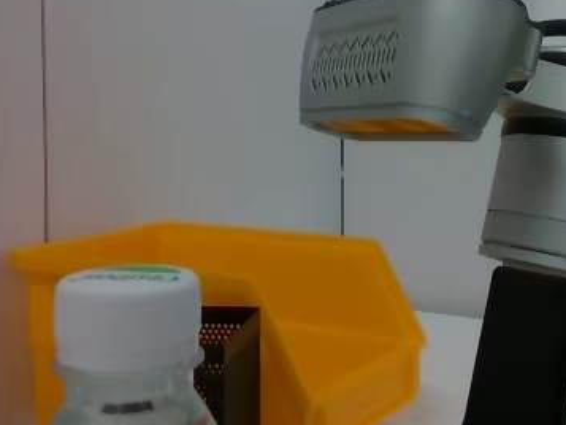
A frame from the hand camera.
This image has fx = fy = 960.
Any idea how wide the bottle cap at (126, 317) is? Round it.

3 cm

